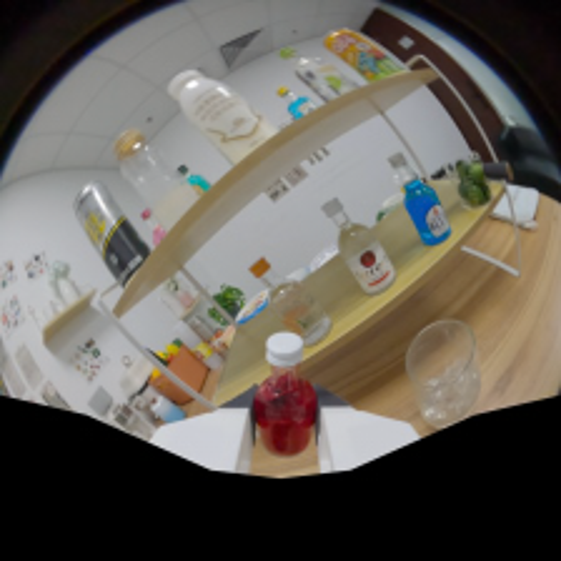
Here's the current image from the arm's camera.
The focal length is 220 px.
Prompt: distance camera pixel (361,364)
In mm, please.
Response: Approx. 338 millimeters.

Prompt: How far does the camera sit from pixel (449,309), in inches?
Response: Approx. 10.9 inches.

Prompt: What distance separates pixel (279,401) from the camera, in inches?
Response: Approx. 3.7 inches.

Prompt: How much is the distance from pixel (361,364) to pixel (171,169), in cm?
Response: Approx. 38.7 centimeters.

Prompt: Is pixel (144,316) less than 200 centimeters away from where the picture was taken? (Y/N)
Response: Y.

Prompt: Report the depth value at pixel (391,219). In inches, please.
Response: Approx. 12.3 inches.

